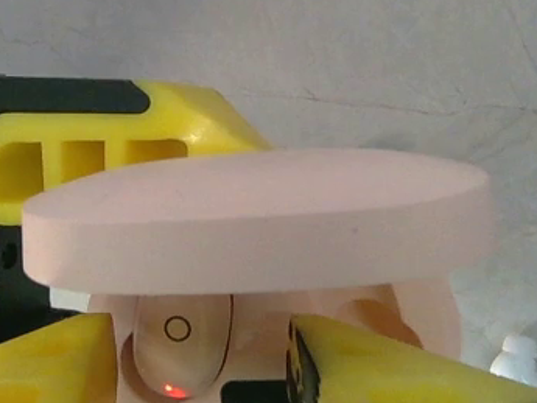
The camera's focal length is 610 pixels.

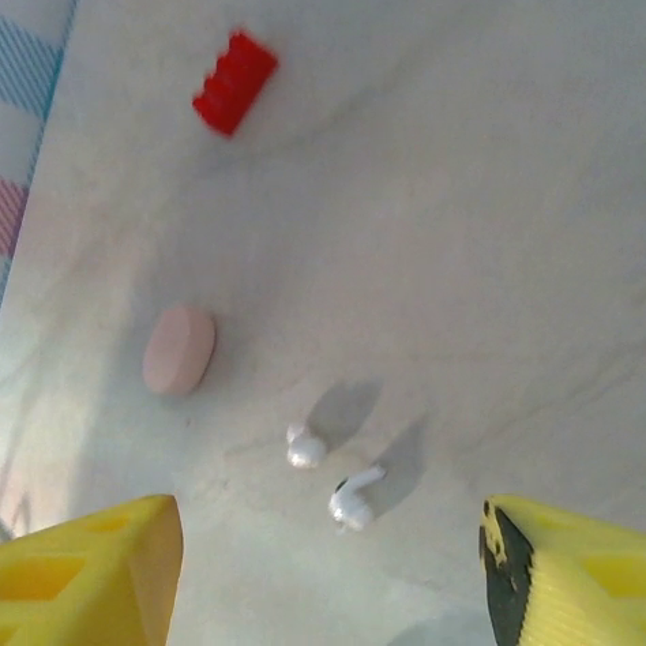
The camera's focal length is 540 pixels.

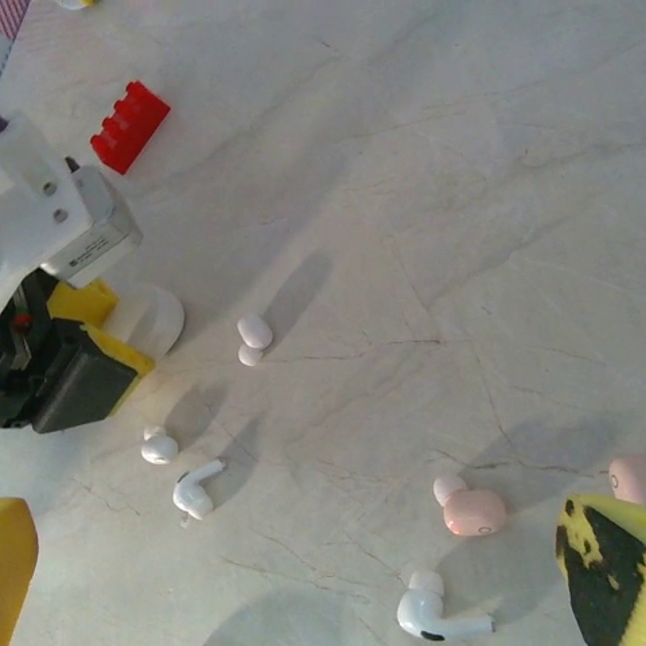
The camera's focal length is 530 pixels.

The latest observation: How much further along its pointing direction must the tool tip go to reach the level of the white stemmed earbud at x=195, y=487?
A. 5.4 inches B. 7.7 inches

A. 5.4 inches

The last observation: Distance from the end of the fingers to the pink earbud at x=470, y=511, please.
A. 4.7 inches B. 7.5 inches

A. 4.7 inches

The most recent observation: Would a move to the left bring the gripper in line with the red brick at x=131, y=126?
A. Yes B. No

A. Yes

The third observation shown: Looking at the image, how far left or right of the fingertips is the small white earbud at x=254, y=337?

left: 0.7 inches

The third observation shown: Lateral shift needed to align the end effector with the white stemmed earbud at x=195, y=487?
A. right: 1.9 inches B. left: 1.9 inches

B. left: 1.9 inches

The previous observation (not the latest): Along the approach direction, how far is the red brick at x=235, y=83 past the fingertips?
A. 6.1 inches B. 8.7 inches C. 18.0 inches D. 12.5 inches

D. 12.5 inches

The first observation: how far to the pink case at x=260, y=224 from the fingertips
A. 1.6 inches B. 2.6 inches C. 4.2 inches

A. 1.6 inches

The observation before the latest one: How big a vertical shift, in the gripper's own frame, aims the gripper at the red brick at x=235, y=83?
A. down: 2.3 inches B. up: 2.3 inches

B. up: 2.3 inches

